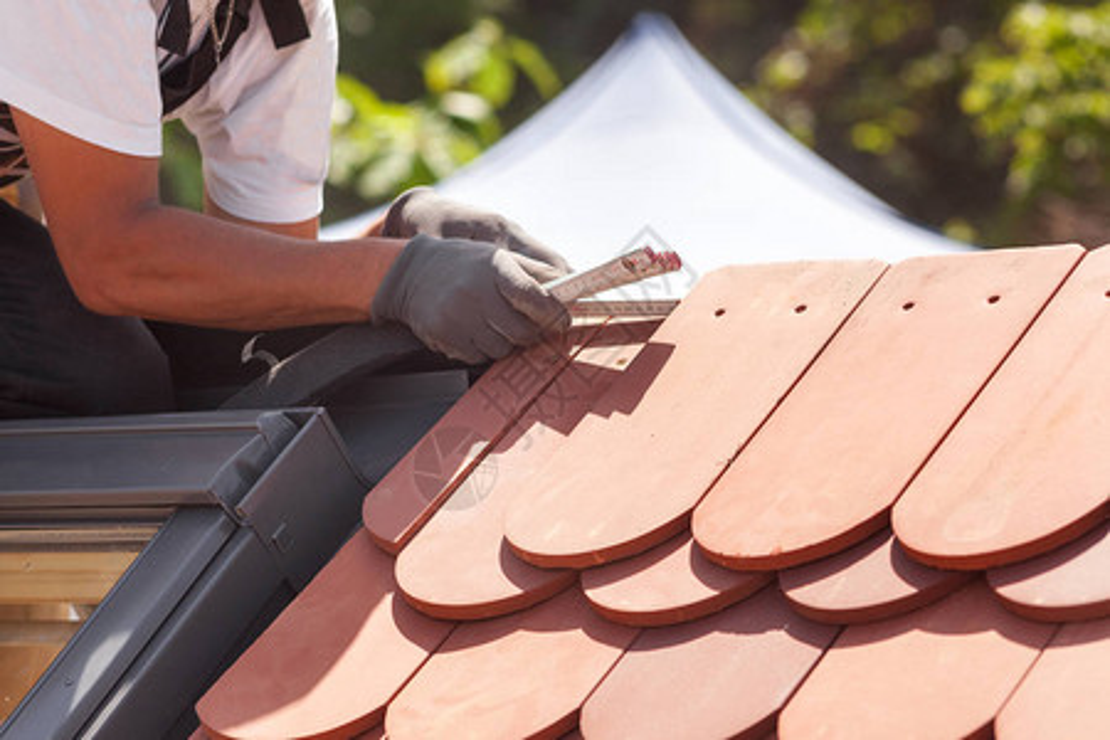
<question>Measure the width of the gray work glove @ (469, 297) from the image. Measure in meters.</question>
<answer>0.09 meters</answer>
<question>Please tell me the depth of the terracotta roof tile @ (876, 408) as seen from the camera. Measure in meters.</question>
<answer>1.49 meters</answer>
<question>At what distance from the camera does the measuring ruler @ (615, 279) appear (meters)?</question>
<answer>1.66 meters</answer>
